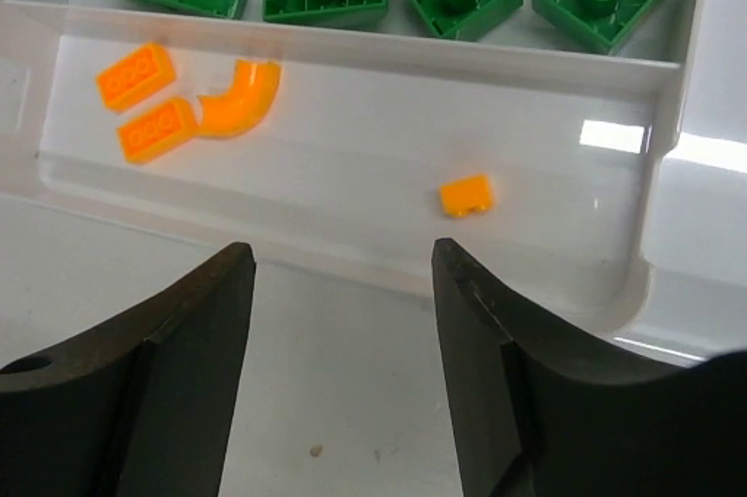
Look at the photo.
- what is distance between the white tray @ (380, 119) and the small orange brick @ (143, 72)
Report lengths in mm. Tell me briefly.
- Between the white tray @ (380, 119) and the small orange brick @ (143, 72), the distance is 103 mm.
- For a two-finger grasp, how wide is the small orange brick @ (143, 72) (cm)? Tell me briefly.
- The real-world width of the small orange brick @ (143, 72) is close to 1.9 cm.
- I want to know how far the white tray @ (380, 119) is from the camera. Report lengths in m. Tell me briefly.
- The depth of the white tray @ (380, 119) is 0.219 m.
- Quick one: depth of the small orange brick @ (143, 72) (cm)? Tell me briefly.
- The small orange brick @ (143, 72) sits 24.0 cm from the camera.
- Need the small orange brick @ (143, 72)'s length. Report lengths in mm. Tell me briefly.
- The longest side of the small orange brick @ (143, 72) is approximately 35 mm.
